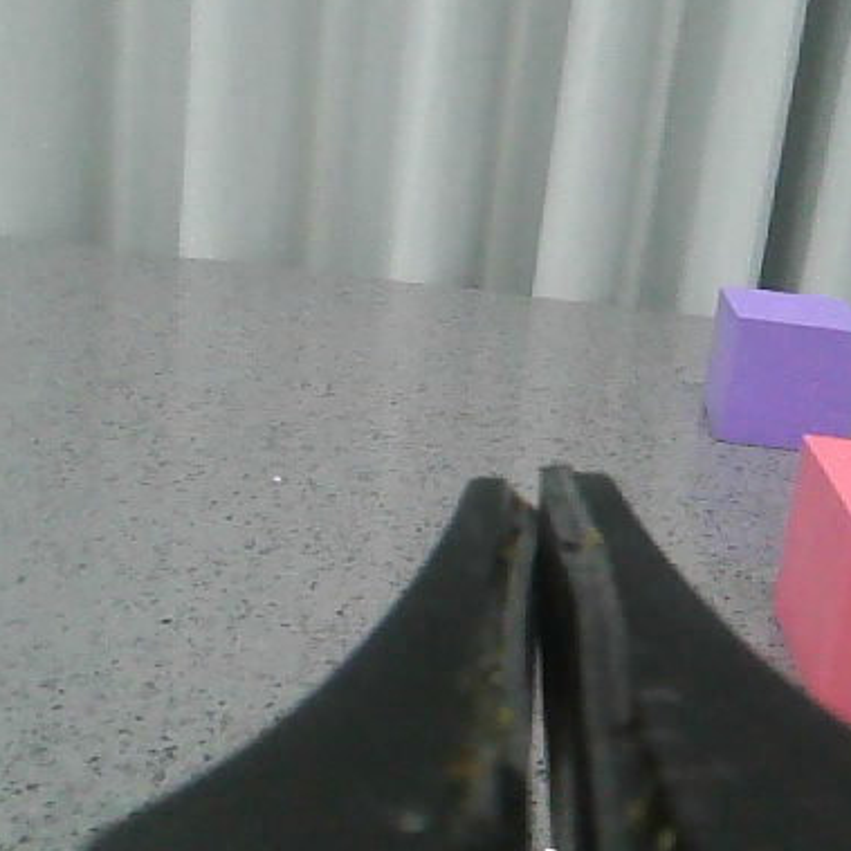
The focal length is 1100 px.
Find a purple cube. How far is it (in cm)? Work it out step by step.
Pixel: (789, 369)
Edges: (779, 446), (799, 295)
Span in the image = √((799 − 779)² + (446 − 295)²) = 152 px
Real span ≈ 7.4 cm
Distance = focal length × real span ÷ span in the image = 1100 × 7.4 ÷ 152 = 53.6 cm
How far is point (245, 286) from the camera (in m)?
0.666
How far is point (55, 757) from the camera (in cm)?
25.6
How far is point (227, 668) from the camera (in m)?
0.296
